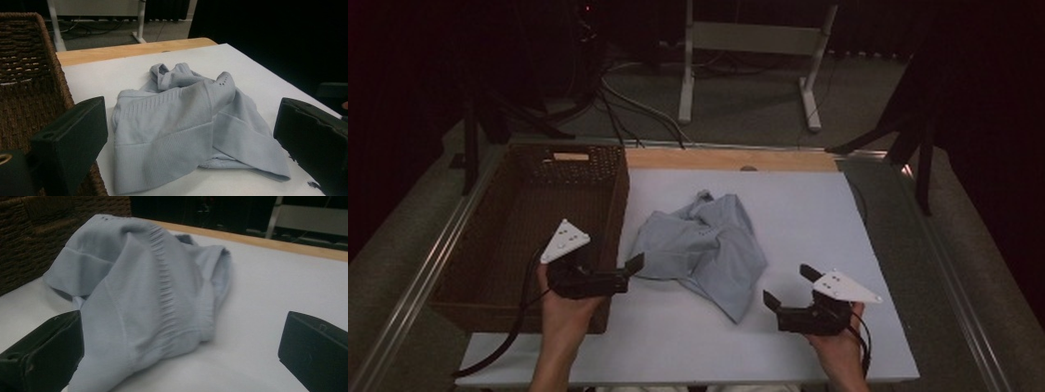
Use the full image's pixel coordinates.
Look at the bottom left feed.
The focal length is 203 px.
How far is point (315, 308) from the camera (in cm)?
25.0
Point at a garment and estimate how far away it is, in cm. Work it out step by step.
Position in the image: (149, 299)
Endpoints: (125, 218), (157, 361)
Span in pixels = sqrt((157 - 125)^2 + (361 - 218)^2) = 147 px
Physical span ≈ 14.7 cm
Distance from the camera = focal length * physical span / span in pixels = 203 * 14.7 / 147 = 20.3 cm
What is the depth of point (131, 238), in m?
0.204
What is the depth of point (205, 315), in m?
0.204
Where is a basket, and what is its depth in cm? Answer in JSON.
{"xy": [11, 238], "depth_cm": 29.3}
